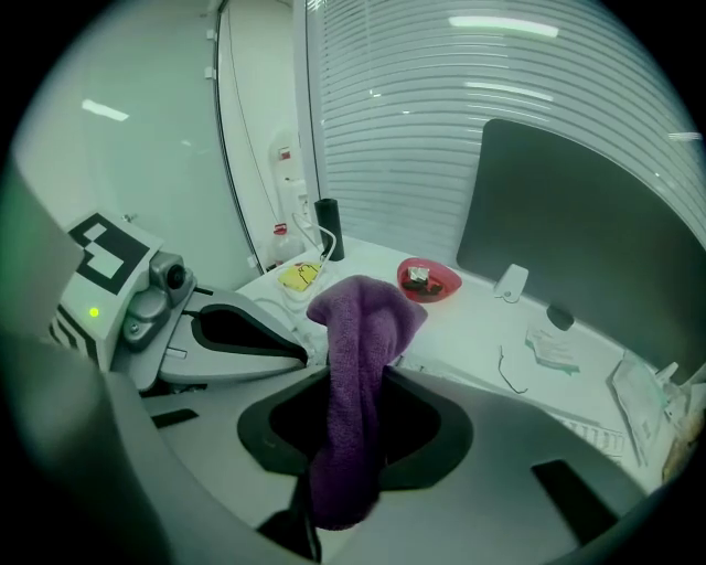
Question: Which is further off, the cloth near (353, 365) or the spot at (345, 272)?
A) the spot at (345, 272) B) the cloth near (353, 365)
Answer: A) the spot at (345, 272)

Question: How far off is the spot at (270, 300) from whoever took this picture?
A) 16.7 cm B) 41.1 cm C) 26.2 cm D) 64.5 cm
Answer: C) 26.2 cm

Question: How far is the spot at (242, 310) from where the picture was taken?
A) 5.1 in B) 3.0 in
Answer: A) 5.1 in

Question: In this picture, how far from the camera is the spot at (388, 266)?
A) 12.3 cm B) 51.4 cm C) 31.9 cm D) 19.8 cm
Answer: C) 31.9 cm

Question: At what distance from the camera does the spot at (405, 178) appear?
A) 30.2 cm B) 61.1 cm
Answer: A) 30.2 cm

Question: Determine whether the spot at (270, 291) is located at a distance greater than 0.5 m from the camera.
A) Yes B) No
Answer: B) No

